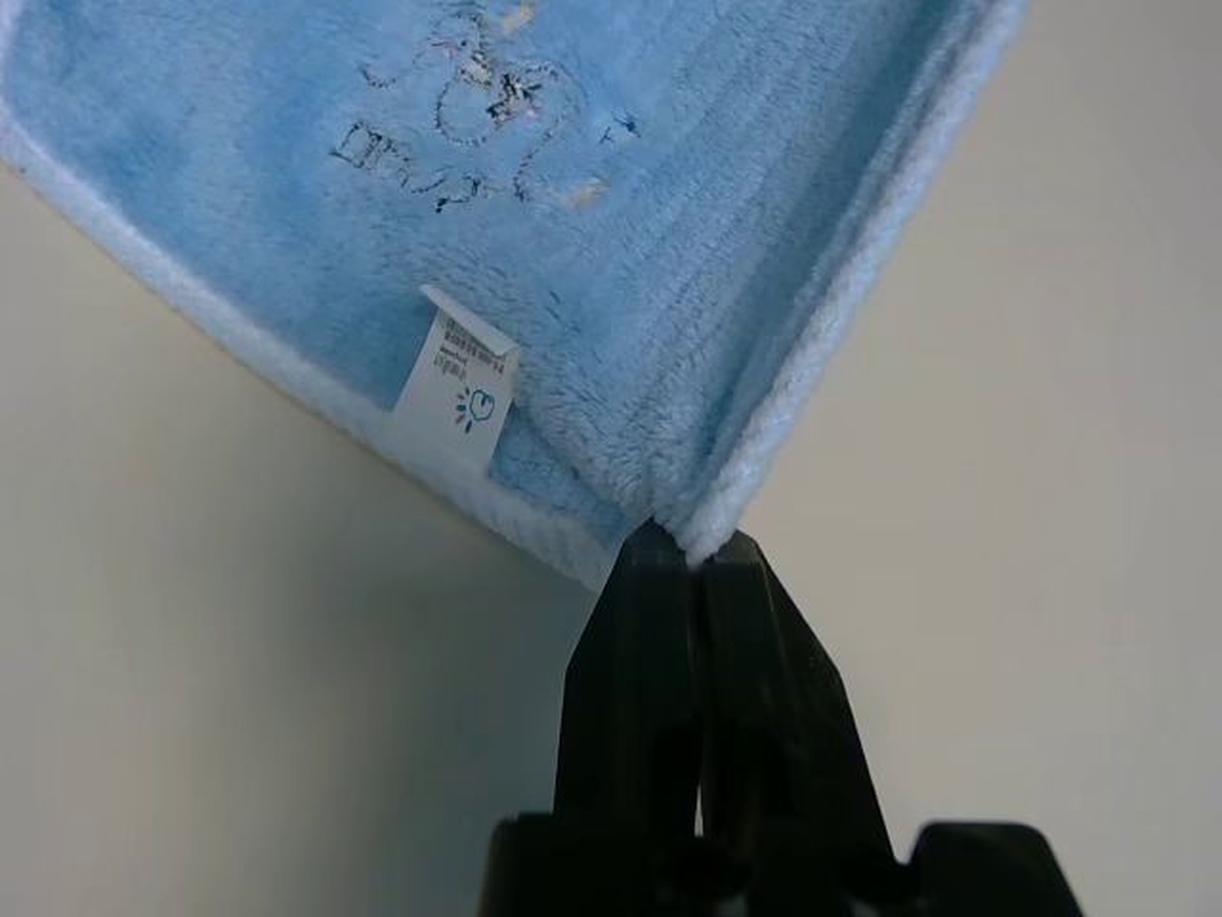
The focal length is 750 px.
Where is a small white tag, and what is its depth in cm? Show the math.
Location: (463, 379)
Edges: (434, 445), (477, 317)
Apparent size = √((477 - 434)² + (445 - 317)²) = 135 px
Actual size ≈ 2.5 cm
Distance from the camera = focal length × actual size / apparent size = 750 × 2.5 / 135 = 13.9 cm
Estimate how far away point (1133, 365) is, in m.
0.178
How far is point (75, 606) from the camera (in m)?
0.155
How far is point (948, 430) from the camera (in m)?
0.173
